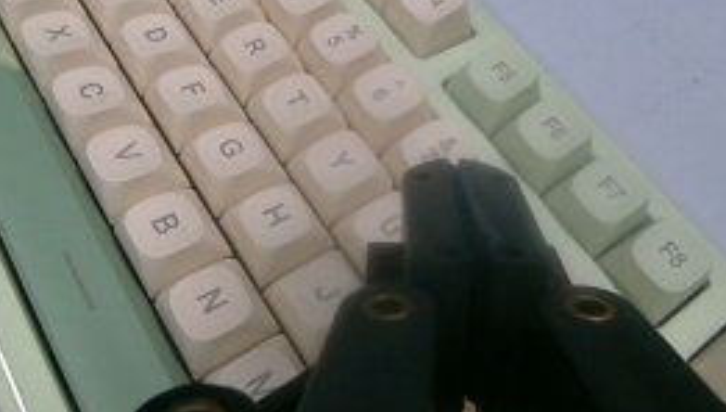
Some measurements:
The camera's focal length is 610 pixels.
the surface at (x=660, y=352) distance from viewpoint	0.06 metres
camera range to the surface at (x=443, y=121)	0.14 metres
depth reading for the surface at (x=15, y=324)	0.12 metres
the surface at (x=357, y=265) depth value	0.12 metres
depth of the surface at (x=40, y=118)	0.13 metres
